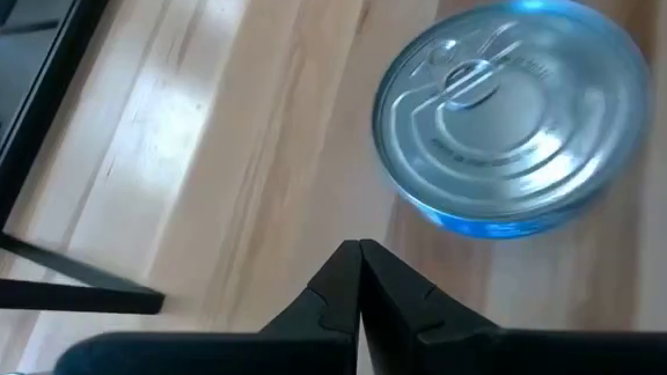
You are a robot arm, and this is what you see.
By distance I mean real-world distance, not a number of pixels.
Distance of point x=99, y=343 relative to point x=572, y=154? Roughly is fine.
Answer:
13 cm
Estimate the distance from the camera to point x=99, y=343. Roughly is fine.
Answer:
3 cm
Report the depth value at point x=572, y=154. Roughly is fine.
Answer:
12 cm
How far away from the viewer does point x=543, y=125 sit? Roughly is fine.
Answer:
12 cm
What depth would a depth sensor at the camera report for point x=515, y=166? Roughly is fine.
Answer:
12 cm
How long would a straight line from point x=543, y=125 to point x=540, y=234 be? Roughly is fine.
Answer:
4 cm
